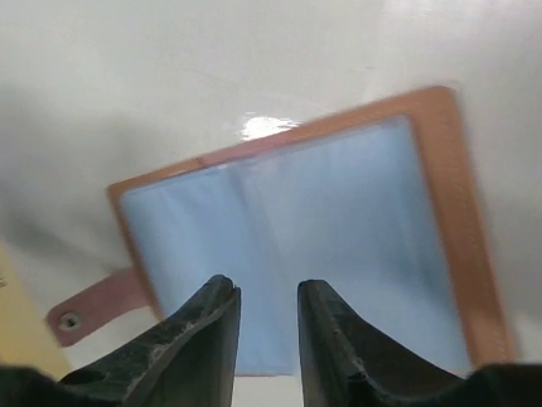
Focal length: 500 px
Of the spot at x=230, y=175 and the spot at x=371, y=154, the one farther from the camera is the spot at x=230, y=175.
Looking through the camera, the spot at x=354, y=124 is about 17.4 cm away.
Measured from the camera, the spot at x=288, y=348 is 21.2 cm away.
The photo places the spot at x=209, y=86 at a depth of 19.6 cm.
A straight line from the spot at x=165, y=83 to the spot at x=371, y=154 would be 8.9 cm long.
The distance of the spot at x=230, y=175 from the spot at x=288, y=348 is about 7.8 cm.
